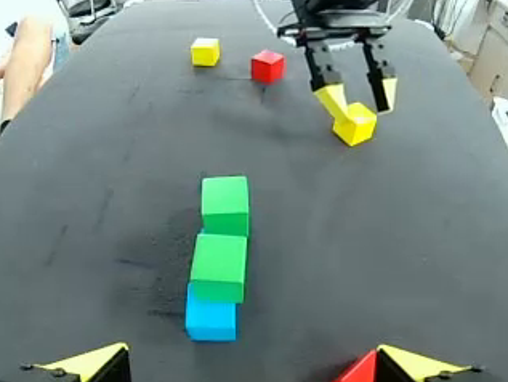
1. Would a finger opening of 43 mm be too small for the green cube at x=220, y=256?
Nope
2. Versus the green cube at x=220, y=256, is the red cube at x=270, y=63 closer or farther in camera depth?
Farther
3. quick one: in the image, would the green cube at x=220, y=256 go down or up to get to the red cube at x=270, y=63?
Up
